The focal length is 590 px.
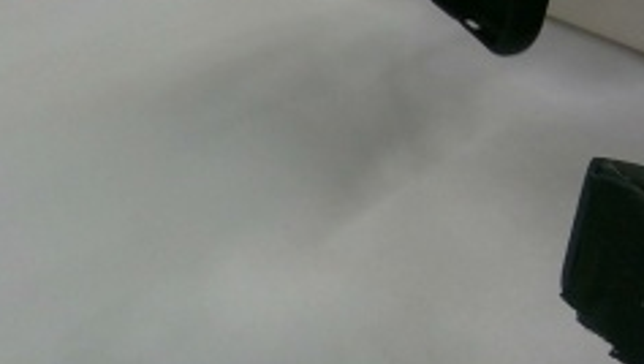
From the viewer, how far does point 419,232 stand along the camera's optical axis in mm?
243

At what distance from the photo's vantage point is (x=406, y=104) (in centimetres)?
30.3

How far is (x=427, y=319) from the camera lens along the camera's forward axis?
0.214m

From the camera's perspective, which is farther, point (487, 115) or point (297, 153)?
point (487, 115)

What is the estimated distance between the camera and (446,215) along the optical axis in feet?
0.824

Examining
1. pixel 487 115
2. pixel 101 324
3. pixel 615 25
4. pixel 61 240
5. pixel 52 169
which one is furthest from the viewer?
pixel 615 25

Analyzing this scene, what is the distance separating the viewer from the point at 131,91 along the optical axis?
290 millimetres

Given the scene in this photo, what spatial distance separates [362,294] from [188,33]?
194 mm

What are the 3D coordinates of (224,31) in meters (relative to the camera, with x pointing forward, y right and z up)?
(0.340, -0.058, 0.089)

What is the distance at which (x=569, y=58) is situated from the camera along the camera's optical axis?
1.144 feet

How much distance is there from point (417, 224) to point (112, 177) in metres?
0.128

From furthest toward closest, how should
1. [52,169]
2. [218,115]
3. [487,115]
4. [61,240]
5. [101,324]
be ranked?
[487,115], [218,115], [52,169], [61,240], [101,324]

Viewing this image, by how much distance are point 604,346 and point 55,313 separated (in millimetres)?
186

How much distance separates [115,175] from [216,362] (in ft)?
0.324

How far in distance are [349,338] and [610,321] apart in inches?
4.83

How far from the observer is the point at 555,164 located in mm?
282

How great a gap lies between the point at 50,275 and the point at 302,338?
0.094 meters

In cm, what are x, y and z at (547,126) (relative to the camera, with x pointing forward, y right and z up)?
(30.2, 10.5, 2.7)

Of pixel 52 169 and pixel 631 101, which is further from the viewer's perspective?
pixel 631 101

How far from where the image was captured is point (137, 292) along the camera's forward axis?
20.6cm

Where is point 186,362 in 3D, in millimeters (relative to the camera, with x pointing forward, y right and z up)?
(190, -44, -59)

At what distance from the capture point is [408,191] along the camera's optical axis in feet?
0.850

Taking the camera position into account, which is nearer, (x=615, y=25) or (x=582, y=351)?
(x=582, y=351)
